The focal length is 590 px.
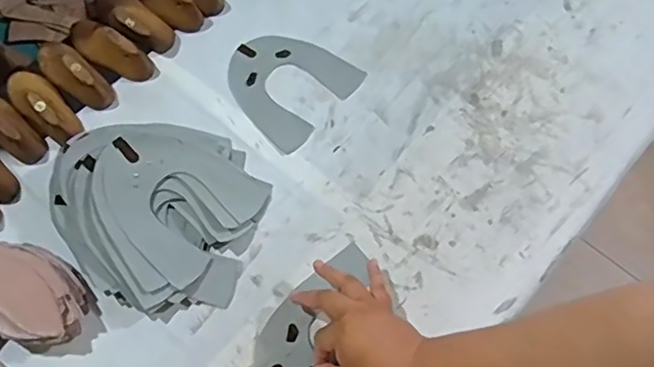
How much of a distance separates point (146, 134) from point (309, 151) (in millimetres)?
195

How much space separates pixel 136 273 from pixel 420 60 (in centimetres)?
44.6

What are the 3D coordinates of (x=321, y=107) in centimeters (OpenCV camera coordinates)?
(-0.7, -9.8, 76.3)

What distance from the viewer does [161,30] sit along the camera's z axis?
78.1 cm

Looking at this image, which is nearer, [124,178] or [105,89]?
[124,178]

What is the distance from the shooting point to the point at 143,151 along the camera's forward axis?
0.68 metres

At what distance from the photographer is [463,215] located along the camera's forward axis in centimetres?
68.4

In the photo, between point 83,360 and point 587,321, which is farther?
point 83,360

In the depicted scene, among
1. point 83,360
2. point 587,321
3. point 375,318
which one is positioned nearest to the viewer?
point 587,321

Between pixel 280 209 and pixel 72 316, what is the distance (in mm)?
251

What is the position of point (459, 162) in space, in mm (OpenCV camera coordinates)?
(161, -25, 717)

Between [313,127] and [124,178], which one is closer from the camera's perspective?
[124,178]

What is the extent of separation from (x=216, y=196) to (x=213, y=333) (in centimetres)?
15.2

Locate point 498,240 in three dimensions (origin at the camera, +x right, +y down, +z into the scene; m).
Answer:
(0.193, 0.064, 0.664)

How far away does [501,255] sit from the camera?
2.152ft

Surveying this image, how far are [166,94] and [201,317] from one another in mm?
309

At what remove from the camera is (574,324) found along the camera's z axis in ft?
1.51

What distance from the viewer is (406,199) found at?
698mm

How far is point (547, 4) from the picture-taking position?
2.678ft

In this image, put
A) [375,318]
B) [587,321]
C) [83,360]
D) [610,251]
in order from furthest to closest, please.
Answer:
[610,251] → [83,360] → [375,318] → [587,321]

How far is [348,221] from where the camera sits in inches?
27.10

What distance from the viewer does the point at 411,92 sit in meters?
0.77

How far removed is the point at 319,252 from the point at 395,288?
95 mm
